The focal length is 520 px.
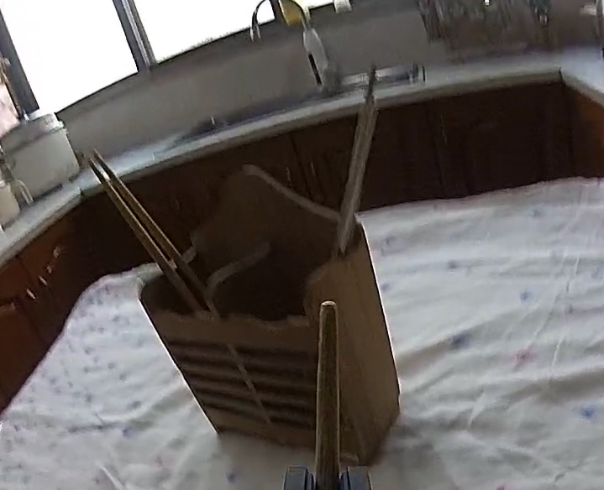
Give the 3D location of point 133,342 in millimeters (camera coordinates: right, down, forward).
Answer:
(-200, 110, 583)

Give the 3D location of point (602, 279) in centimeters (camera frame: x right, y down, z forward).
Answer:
(27.3, 2.1, 41.6)

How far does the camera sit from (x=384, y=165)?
53.48 inches

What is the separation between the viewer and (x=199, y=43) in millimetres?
2024

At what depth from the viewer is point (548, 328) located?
0.380m

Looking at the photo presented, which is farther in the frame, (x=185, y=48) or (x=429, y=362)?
(x=185, y=48)

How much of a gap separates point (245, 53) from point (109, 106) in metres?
0.661

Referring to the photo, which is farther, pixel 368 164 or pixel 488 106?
pixel 368 164

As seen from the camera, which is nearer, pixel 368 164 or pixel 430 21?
pixel 368 164

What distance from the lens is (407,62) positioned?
1763mm

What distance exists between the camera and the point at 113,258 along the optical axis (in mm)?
1647

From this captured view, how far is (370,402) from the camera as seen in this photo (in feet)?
1.054

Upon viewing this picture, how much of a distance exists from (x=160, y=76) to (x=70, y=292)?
3.301 feet

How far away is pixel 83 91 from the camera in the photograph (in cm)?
221.0

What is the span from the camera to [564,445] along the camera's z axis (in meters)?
0.276

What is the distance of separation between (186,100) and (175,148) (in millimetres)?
530

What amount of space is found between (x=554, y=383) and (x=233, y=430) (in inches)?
9.73

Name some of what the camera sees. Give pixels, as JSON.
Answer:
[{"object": "wooden chopstick", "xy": [328, 377]}]
